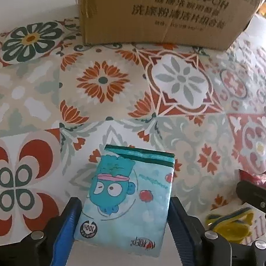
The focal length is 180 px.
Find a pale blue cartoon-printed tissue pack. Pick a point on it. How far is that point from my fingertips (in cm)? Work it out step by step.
Where the fingertips would meet: pixel (123, 202), depth: about 13.1 cm
Pale blue cartoon-printed tissue pack: pixel (126, 202), depth: about 10.1 cm
Forward = object depth - fingertip depth = 10.1 - 13.1 = -3.0 cm
Right of the fingertips: about 0.2 cm
Down from the fingertips: about -0.8 cm
Straight-line distance = sqrt(forward^2 + right^2 + down^2) = sqrt((-3.0)^2 + 0.2^2 + (-0.8)^2) = 3.1 cm
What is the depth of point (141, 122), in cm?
16.7
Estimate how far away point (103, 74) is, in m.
0.178
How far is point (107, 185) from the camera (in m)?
0.108
